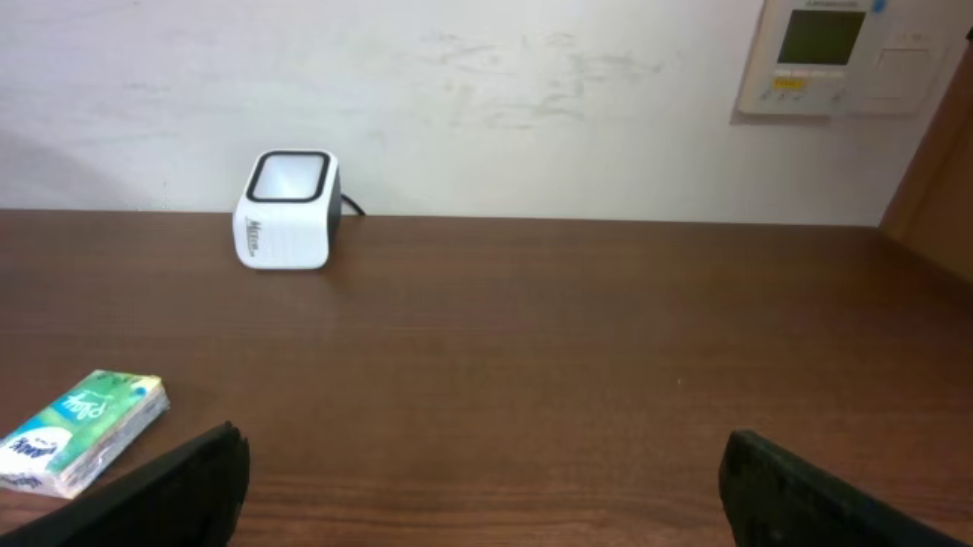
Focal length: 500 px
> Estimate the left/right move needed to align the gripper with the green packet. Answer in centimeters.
left 23
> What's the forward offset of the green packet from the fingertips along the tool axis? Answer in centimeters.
12
